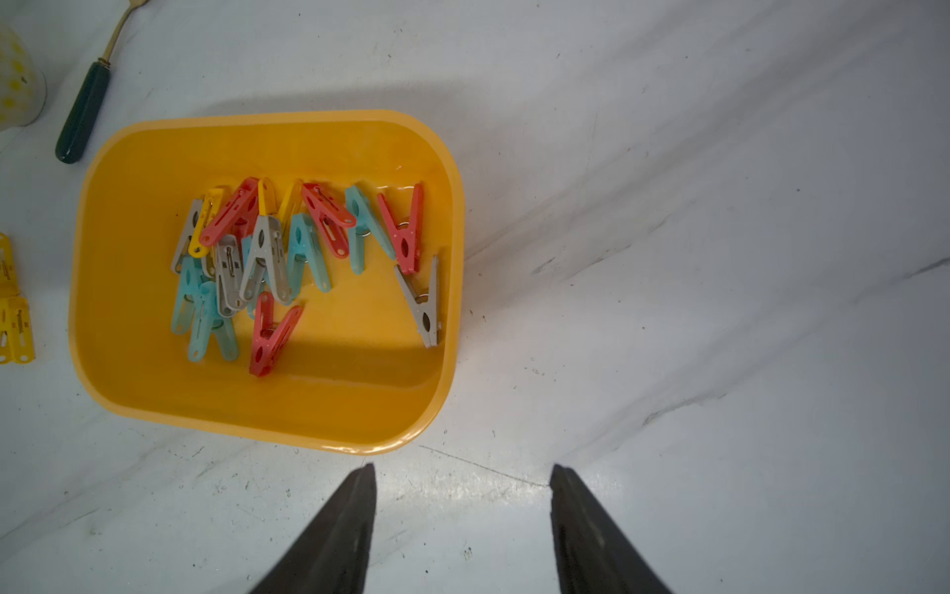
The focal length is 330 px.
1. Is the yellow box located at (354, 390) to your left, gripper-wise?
Yes.
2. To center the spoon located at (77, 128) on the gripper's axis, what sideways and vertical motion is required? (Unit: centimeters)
left 33, then up 8
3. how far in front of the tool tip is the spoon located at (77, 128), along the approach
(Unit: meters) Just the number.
0.25
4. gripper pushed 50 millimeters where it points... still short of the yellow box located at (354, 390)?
Yes.
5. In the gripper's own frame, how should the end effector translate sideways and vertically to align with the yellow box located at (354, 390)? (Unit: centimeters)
left 8, then down 7
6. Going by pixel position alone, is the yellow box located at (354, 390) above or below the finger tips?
Above.
